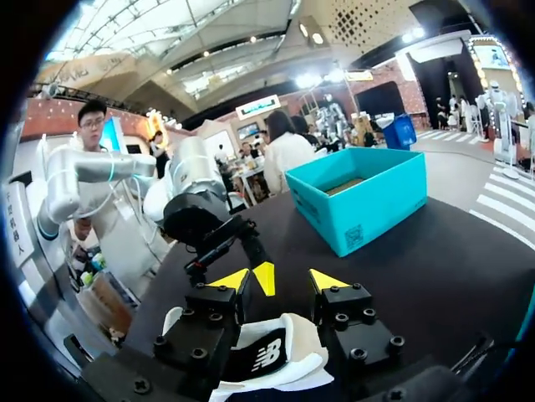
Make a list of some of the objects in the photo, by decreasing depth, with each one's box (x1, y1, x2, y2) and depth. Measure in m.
- brown cardboard box: [354, 132, 364, 146], 4.290 m
- white humanoid robot: [316, 94, 349, 142], 3.803 m
- blue bin: [383, 114, 416, 151], 2.121 m
- turquoise box: [286, 147, 427, 257], 0.298 m

